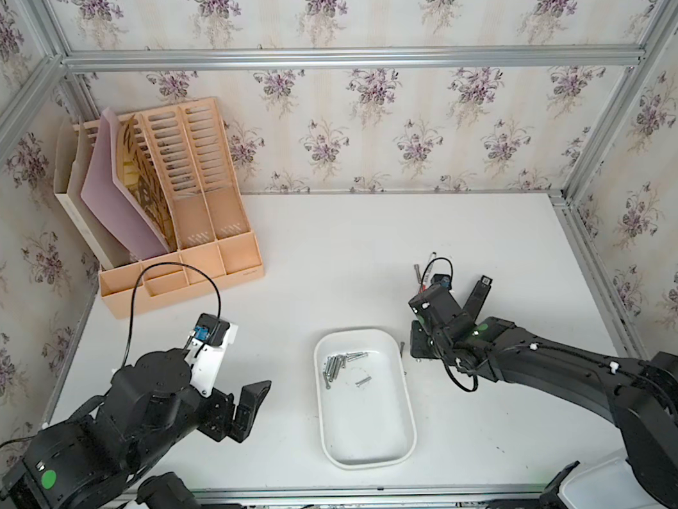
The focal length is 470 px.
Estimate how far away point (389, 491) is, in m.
0.80
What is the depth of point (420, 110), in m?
1.10
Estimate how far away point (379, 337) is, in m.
0.91
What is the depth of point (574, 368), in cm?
52.8
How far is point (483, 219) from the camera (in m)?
1.21
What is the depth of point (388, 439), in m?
0.84
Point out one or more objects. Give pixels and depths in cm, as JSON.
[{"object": "beige desk file organizer", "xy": [180, 159], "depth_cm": 111.2}, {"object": "black stapler", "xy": [475, 301], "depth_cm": 99.7}, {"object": "pink folder", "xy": [98, 186], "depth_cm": 83.9}, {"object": "beige folder", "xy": [75, 143], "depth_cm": 88.6}]
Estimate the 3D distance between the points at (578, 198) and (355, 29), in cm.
75.6
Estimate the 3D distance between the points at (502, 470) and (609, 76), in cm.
84.2
